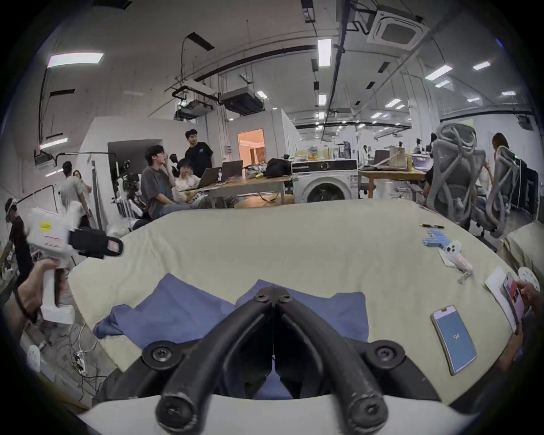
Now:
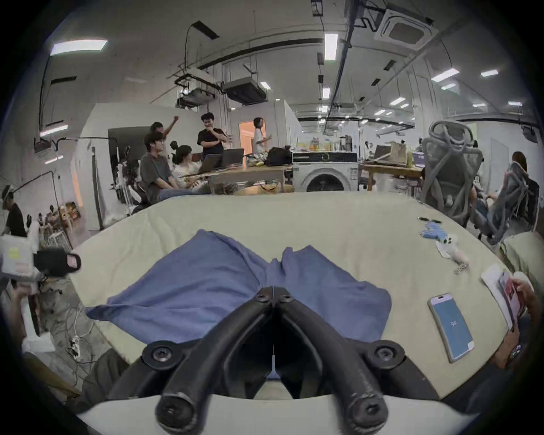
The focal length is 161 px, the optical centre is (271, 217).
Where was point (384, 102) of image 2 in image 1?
[379, 104]
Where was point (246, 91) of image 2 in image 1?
[243, 102]
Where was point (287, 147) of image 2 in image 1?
[286, 156]
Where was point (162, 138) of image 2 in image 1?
[162, 151]
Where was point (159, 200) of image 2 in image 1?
[161, 215]
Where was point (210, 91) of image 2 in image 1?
[208, 103]
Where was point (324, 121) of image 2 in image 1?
[321, 128]
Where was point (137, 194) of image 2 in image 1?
[138, 208]
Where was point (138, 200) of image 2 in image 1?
[140, 214]
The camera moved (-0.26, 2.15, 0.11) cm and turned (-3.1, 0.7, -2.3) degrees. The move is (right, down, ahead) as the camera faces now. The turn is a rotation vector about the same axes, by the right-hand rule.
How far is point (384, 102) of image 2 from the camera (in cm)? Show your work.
Match in image 1: (379, 104)
Lens distortion: too large to triangulate
Estimated depth: about 541.9 cm
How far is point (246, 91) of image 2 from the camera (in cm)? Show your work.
Match in image 1: (243, 102)
Lens distortion: too large to triangulate
Estimated depth: about 434.6 cm
